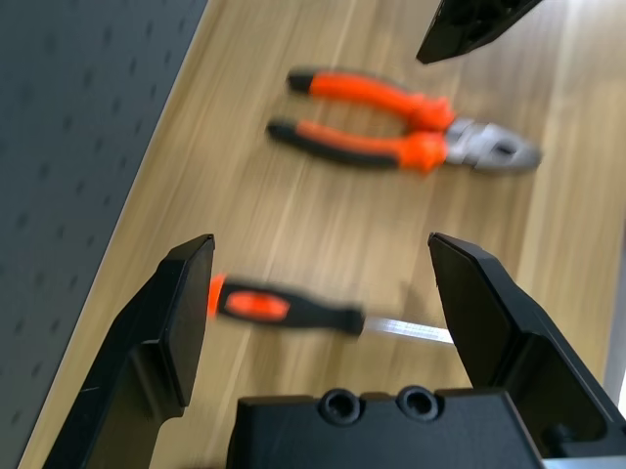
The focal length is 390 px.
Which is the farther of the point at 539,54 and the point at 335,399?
the point at 539,54

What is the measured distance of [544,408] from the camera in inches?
3.16

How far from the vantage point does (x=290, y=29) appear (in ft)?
0.837

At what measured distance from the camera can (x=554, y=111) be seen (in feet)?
0.769

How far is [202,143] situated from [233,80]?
4.7cm

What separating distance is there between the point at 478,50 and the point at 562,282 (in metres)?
0.153

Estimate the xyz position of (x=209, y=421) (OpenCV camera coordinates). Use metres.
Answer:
(-0.059, 0.105, 0.216)

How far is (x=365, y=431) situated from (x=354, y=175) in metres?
0.194

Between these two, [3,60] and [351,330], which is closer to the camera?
[3,60]

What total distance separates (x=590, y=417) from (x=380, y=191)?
0.177m

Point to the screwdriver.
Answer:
[292,308]

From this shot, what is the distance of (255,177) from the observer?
0.243 m

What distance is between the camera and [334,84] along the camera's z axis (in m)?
0.242

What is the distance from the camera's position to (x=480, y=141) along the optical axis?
22.5 cm

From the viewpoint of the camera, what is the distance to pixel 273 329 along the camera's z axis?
22.3 cm

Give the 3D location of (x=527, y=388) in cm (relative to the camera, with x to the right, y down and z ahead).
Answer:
(4.8, 3.4, 8.6)

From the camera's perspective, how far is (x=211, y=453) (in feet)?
0.697

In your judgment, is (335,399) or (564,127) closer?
(335,399)
